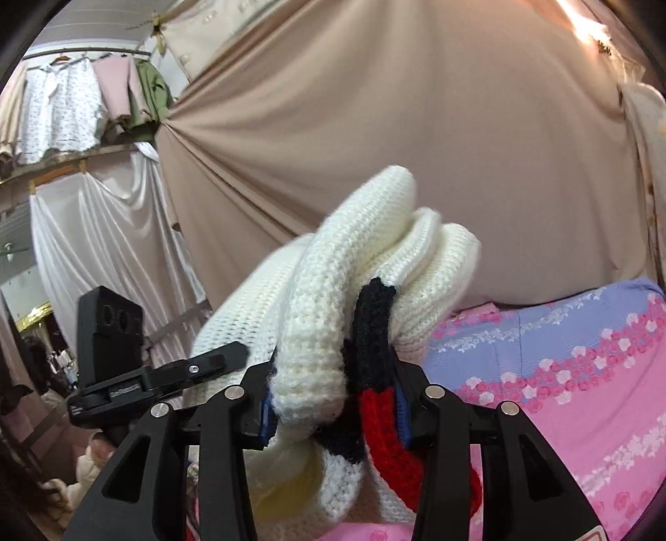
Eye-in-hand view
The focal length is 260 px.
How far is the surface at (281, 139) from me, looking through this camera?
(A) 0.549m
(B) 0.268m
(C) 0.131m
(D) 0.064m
A

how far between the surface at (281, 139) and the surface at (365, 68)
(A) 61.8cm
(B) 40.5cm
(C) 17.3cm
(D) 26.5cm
D

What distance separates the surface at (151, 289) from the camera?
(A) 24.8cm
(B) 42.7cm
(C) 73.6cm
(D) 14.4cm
C

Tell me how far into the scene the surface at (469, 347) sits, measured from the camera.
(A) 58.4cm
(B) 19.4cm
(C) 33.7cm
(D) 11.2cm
A

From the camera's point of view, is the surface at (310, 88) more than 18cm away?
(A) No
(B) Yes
B

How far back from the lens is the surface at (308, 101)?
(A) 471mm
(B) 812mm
A

